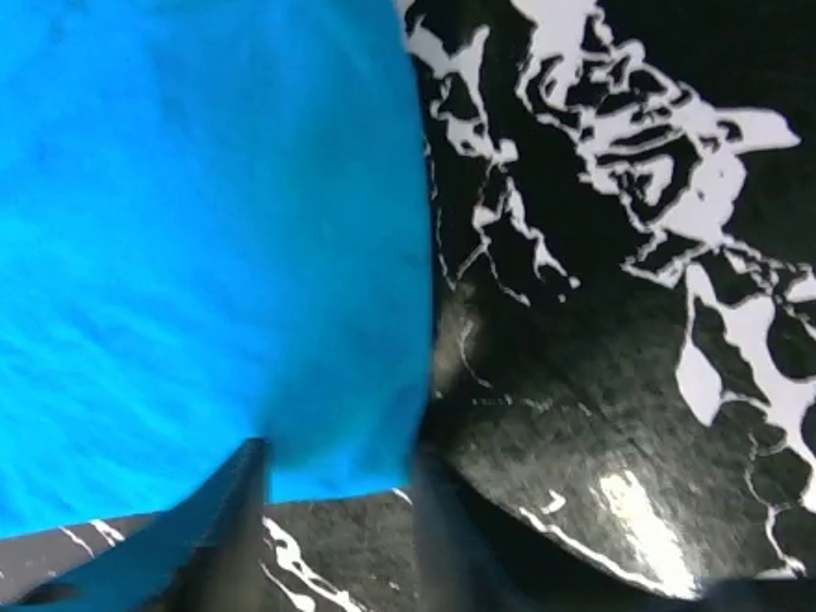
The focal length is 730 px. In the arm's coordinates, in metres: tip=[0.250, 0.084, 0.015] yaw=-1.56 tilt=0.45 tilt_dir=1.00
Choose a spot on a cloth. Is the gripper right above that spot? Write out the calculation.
Cloth: at (88, 197)
Going straight down, the gripper lands at: (336, 456)
Gap right in the picture ≈ -0.047 m
Gap up in the picture ≈ 0.051 m
Picture right, in the arm's axes = (cos(yaw), sin(yaw)) = (cos(-1.56), sin(-1.56)) = (0.011, -1.000)
Picture up, in the arm's axes = (-sin(yaw), cos(yaw)) = (1.000, 0.011)
Move = gap right × picture right + gap up × picture up = -0.047 × (0.011, -1.000) + 0.051 × (1.000, 0.011) = (0.050, 0.048) m
Target = tip + move = (0.250, 0.084) + (0.050, 0.048) = (0.300, 0.132) m
Distance to move = √(0.050² + 0.048²) = 0.069 m
Lined up (within 0.02 m)? 0.069 ≥ 0.02, so no
